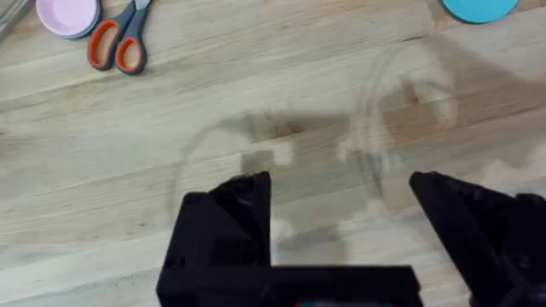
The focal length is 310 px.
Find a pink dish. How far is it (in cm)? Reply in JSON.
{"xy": [67, 13], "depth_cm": 42.2}
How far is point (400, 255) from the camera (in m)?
0.436
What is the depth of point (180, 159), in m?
0.435
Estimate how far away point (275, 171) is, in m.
0.435
